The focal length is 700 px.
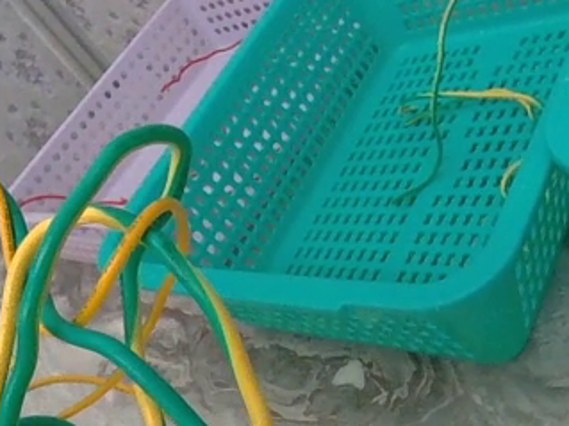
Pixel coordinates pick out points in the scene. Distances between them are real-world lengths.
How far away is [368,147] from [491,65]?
0.341ft

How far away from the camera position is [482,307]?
285 mm

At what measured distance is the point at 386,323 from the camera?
13.00 inches

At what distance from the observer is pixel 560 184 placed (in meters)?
0.34

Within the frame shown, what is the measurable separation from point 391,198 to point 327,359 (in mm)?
121

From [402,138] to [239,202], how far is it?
0.13 metres

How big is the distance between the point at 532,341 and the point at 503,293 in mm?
69

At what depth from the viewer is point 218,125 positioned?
0.48 meters

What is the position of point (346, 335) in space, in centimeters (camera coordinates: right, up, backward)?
(3.4, -6.9, -38.4)

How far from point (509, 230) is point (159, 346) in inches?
12.34

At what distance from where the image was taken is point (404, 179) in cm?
47.6

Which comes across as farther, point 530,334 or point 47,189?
point 47,189

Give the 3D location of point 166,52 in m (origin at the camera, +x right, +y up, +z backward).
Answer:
(-0.128, 0.173, -0.767)

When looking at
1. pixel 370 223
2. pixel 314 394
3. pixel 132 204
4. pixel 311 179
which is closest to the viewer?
pixel 314 394

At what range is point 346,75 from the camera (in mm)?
559

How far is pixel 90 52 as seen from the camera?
93.3 centimetres

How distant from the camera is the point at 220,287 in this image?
328 millimetres

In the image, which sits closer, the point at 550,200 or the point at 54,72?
the point at 550,200

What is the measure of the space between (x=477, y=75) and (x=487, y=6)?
0.06 m

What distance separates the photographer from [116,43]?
2.992 feet

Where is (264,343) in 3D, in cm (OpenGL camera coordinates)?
(-1.3, -8.4, -44.4)

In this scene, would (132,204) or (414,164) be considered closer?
(132,204)

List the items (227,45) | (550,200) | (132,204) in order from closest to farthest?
(550,200)
(132,204)
(227,45)
